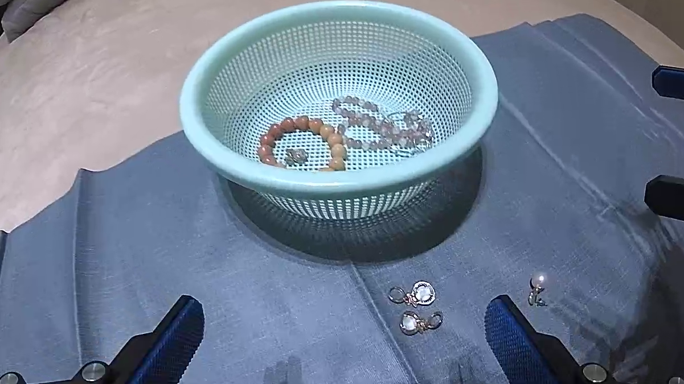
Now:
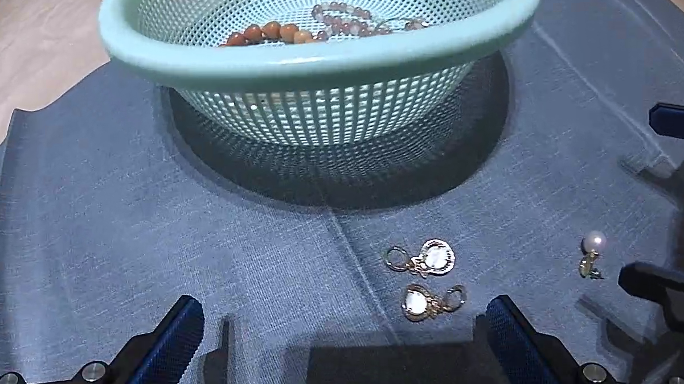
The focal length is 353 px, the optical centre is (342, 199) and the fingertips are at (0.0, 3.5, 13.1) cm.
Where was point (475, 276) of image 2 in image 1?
[450, 305]
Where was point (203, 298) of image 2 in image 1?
[264, 323]
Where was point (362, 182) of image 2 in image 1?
[372, 243]
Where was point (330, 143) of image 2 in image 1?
[350, 218]
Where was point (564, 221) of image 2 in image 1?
[517, 265]
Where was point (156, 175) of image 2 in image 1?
[222, 236]
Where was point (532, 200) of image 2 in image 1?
[494, 251]
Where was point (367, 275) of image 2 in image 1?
[377, 306]
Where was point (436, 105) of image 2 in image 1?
[425, 187]
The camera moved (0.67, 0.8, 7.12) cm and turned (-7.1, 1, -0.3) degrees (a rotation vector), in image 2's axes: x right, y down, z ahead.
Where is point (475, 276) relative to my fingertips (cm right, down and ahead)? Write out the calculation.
In image 1: (450, 305)
Lens distortion: small
With the camera's turn undone = (450, 305) rotated by (7.1, -1, 0.3) degrees = (440, 259)
Shift in x = 440 - 475 = -35 px
Pixels from centre = 440 - 342 = 98 px
Depth = (focal length * move right - pixels from centre * move ahead) / shift = (353 * 0.67 - 98 * 7.12) / (-35) = (236.51 - 697.76) / (-35) = -461.25 / (-35) = 13.2 cm
Right of the camera ~ 5.3 cm
Down from the camera ~ 3.1 cm
From the fingertips = (right, down, depth) - fingertips = (5.3, 3.1, 13.2) - (0.0, 3.5, 13.1) = (5.3, -0.4, 0.1) cm
Would the fingertips close on that exact spot? no
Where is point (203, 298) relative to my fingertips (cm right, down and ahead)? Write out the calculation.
In image 1: (264, 323)
Lens distortion: too large to triangulate
Depth ~ 13.1 cm
Right of the camera ~ -5.6 cm
Down from the camera ~ 4.0 cm
From the fingertips = (right, down, depth) - fingertips = (-5.6, 4.0, 13.1) - (0.0, 3.5, 13.1) = (-5.6, 0.5, 0.0) cm
Would the fingertips close on that exact spot? no
